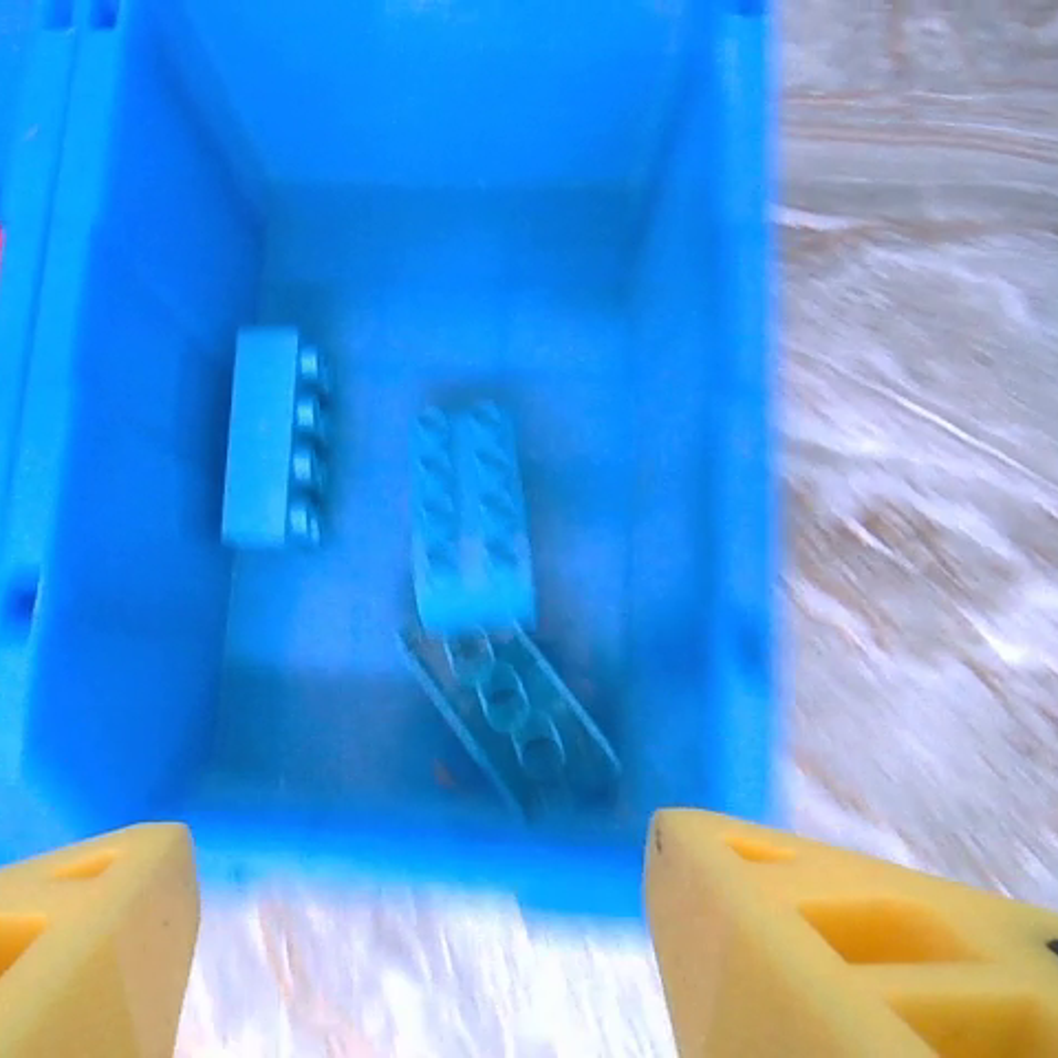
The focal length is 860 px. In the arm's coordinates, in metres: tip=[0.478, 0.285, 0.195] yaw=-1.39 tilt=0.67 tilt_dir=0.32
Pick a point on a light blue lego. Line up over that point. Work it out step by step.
Light blue lego: pixel (278, 439)
Going straight down, the gripper lands at: (479, 774)
Offset right in the picture ≈ -0.055 m
Offset up in the picture ≈ 0.095 m
Picture right, in the arm's axes = (cos(yaw), sin(yaw)) = (cos(-1.39), sin(-1.39)) = (0.180, -0.984)
Picture up, in the arm's axes = (-sin(yaw), cos(yaw)) = (0.984, 0.180)
Move = offset right × picture right + offset up × picture up = -0.055 × (0.180, -0.984) + 0.095 × (0.984, 0.180) = (0.084, 0.071) m
Target = tip + move = (0.478, 0.285) + (0.084, 0.071) = (0.562, 0.356) m
Distance to move = √(0.084² + 0.071²) = 0.110 m
Lined up before the move (within 0.02 m)? 0.110 ≥ 0.02, so no
